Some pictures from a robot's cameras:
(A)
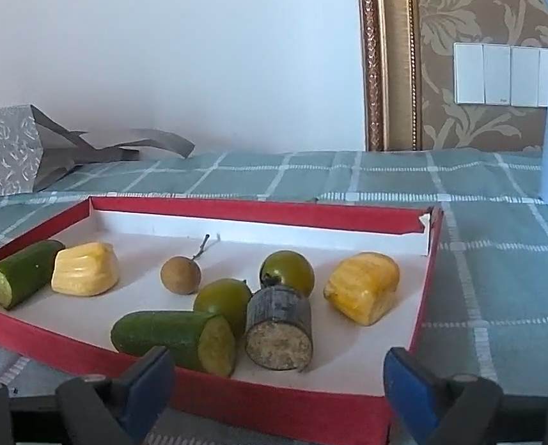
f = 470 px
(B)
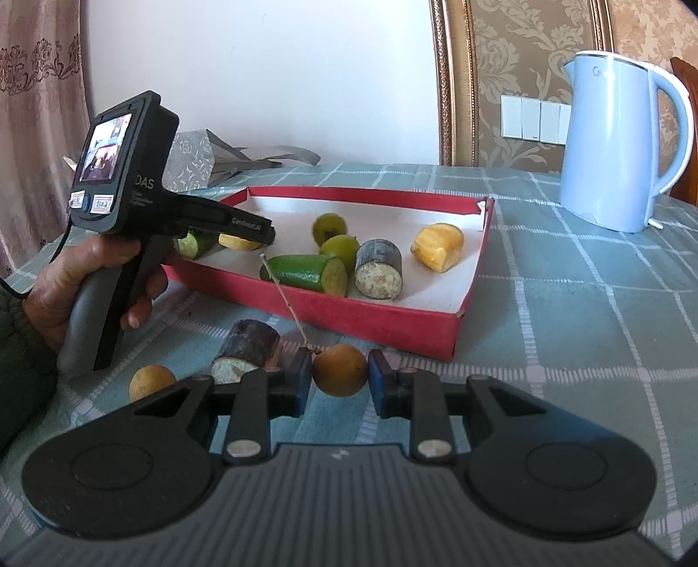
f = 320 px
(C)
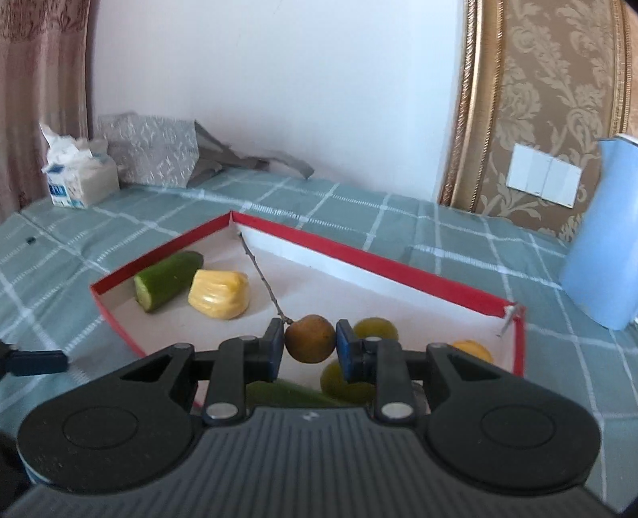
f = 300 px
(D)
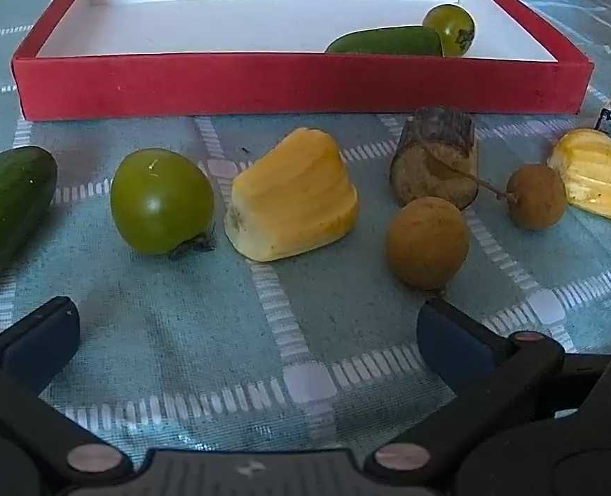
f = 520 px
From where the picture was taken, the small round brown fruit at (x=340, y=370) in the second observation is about 12.4 cm away.
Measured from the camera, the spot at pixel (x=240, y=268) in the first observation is 34.2 cm away.
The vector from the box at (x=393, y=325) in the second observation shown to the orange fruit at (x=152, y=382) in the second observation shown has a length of 14.2 cm.
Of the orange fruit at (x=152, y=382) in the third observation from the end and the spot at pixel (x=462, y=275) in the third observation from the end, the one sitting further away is the spot at pixel (x=462, y=275) in the third observation from the end.
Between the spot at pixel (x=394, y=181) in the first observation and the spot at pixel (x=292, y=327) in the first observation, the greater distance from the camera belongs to the spot at pixel (x=394, y=181) in the first observation.
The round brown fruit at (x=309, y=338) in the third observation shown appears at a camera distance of 12.3 cm.
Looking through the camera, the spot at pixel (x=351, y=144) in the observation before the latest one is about 65.2 cm away.
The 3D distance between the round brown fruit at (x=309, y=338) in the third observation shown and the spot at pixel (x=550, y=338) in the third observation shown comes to 27.2 cm.
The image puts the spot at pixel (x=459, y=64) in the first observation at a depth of 61.7 cm.
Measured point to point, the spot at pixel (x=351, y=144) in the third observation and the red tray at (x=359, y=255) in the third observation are 45.7 cm apart.
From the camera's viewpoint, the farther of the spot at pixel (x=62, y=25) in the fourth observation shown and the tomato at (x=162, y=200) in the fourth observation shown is the spot at pixel (x=62, y=25) in the fourth observation shown.
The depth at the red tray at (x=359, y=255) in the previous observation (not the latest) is 27.8 cm.
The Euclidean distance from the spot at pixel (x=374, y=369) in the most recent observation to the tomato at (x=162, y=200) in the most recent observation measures 8.3 cm.
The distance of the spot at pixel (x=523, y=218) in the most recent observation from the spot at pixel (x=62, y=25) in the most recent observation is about 27.6 cm.
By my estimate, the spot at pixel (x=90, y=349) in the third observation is 18.2 cm from the camera.
